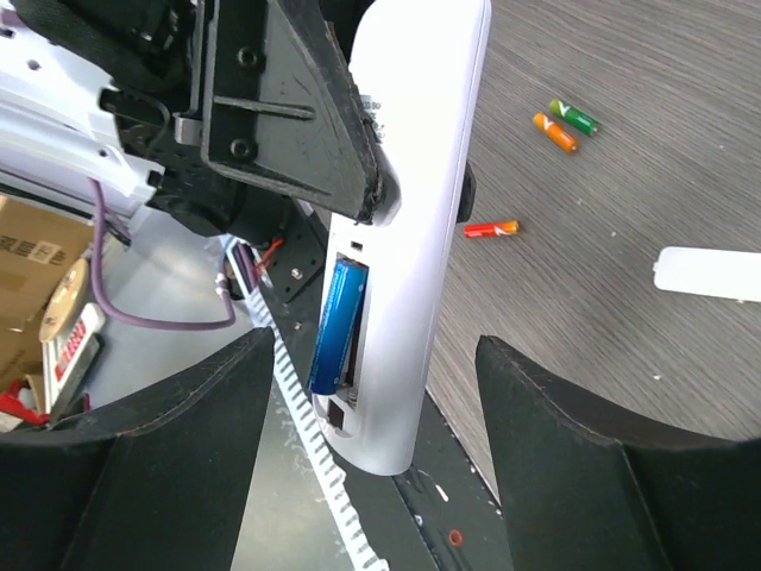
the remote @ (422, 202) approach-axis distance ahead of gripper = 0.4 in
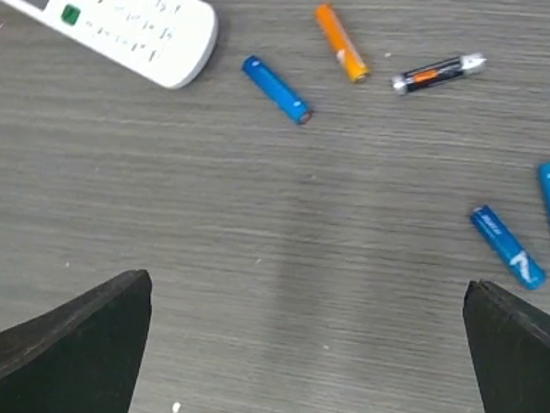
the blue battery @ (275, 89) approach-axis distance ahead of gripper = 5.7 in
